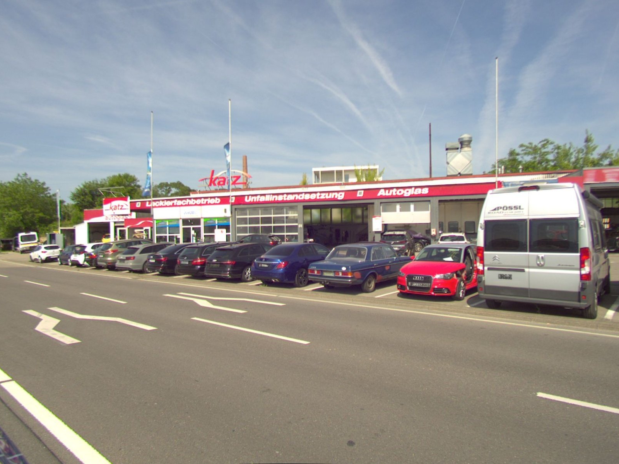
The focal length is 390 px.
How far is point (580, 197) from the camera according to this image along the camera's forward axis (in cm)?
754

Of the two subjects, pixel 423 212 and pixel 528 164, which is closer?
pixel 423 212

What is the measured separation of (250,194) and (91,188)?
4204cm

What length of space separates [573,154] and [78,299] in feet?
150

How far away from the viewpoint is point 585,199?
24.7ft

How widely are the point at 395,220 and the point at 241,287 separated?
16710 millimetres

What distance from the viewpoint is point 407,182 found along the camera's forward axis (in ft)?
106

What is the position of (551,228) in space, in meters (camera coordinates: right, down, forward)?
(4.68, -0.07, 7.76)

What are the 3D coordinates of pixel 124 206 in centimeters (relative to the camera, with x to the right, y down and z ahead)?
(-1646, -217, 3346)

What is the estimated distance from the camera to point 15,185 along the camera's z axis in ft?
198

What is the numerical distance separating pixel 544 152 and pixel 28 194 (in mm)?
73360

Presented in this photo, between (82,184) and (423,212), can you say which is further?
(82,184)

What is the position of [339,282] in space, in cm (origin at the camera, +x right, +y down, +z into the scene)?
(87, 143, 1126)

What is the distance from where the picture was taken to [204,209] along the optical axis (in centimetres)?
3111

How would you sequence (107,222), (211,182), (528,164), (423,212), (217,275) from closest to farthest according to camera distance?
(217,275), (423,212), (211,182), (528,164), (107,222)

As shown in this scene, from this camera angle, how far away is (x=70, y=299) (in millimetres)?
9718

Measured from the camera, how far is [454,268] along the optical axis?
10079 millimetres

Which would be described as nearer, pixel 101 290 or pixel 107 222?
pixel 101 290

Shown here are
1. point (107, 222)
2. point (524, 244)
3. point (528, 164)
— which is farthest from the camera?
point (107, 222)

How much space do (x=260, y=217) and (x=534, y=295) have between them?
96.3 ft

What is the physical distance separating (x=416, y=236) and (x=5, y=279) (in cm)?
2375

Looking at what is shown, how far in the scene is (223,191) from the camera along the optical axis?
122 feet

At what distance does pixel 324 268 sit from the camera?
11.5 m
